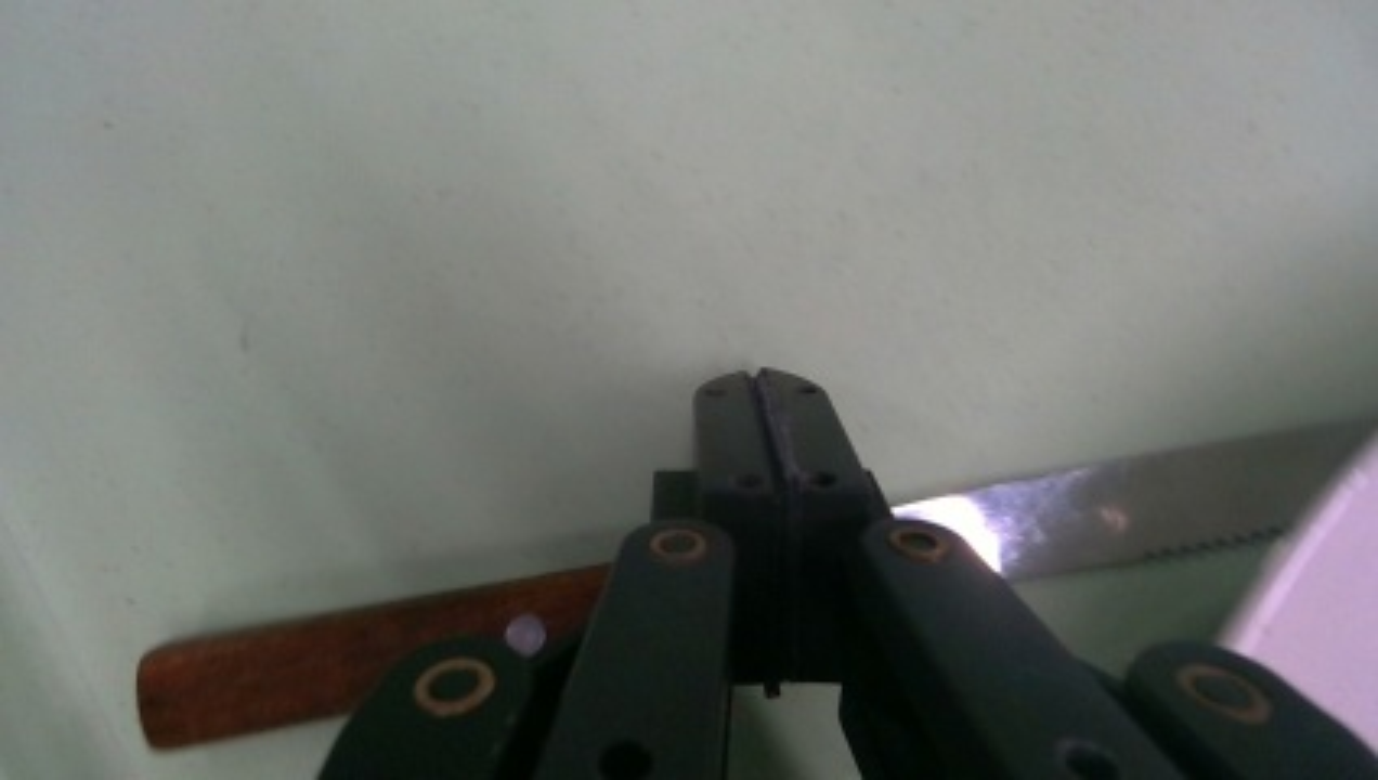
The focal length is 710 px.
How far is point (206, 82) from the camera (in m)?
0.127
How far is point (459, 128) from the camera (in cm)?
12.3
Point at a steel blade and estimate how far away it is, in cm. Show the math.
Location: (1126, 511)
Edge pixels: (1132, 460), (1149, 556)
Size in pixels = sqrt((1149 - 1132)^2 + (556 - 460)^2) = 97 px
Real size: about 1.5 cm
Depth = focal length * real size / size in pixels = 710 * 1.5 / 97 = 11.0 cm
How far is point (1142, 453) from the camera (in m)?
0.110
